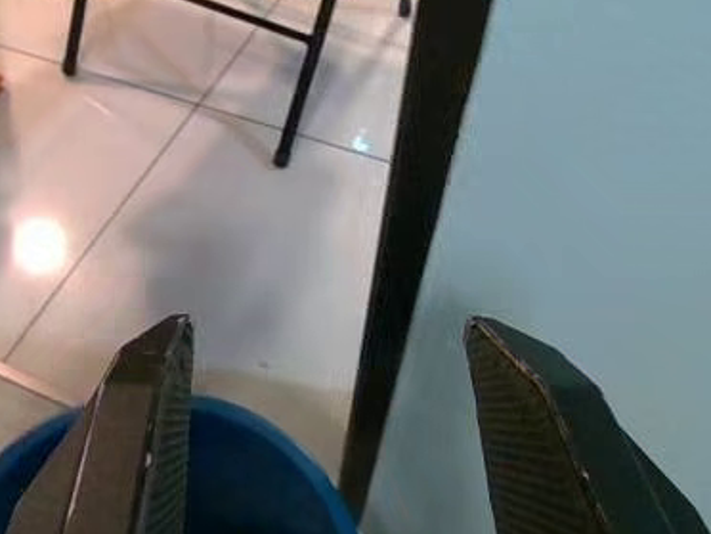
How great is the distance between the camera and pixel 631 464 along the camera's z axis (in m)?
0.081

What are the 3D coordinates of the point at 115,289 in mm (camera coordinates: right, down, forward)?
(-307, 30, 970)

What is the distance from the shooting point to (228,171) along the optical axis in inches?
43.42

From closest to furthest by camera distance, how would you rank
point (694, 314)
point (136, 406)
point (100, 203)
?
point (136, 406), point (694, 314), point (100, 203)

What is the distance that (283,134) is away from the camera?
1093 mm

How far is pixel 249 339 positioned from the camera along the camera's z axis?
946 mm

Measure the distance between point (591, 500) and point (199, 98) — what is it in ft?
3.861

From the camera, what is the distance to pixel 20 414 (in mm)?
865

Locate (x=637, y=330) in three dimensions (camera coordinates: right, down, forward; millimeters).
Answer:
(132, 30, 386)

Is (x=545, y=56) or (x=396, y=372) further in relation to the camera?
(x=396, y=372)

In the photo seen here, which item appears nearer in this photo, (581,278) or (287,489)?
(581,278)

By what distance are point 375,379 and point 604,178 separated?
23.5 centimetres

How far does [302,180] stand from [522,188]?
0.781m

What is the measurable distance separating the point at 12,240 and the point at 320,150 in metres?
0.453

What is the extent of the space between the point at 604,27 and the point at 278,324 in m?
0.729

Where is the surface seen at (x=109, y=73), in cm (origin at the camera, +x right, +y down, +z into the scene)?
(-39.5, -31.0, 120.6)

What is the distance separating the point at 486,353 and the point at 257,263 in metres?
0.918

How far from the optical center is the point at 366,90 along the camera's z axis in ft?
4.021

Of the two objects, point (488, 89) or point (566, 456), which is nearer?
point (566, 456)

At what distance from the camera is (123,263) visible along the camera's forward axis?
99.4 centimetres

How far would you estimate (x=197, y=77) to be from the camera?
1217 mm

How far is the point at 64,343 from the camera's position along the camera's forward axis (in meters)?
0.921

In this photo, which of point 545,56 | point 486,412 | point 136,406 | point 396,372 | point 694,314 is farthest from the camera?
point 396,372
